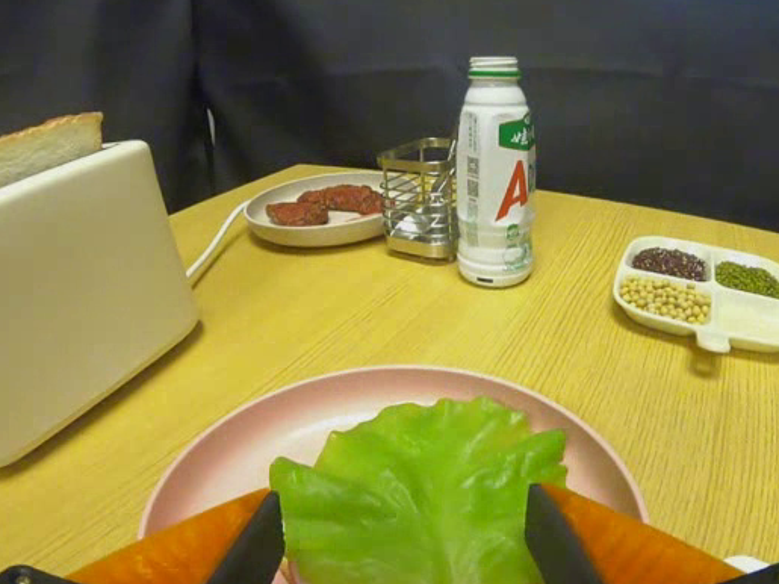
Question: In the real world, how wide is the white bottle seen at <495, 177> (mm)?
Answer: 60 mm

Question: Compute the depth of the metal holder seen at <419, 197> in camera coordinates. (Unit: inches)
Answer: 16.6 in

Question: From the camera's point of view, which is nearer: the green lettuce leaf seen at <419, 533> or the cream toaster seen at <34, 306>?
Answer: The green lettuce leaf

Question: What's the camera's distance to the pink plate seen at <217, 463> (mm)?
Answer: 208 mm

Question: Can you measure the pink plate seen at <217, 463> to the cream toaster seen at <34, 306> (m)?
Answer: 0.145 m

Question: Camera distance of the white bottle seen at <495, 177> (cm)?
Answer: 34.0 cm

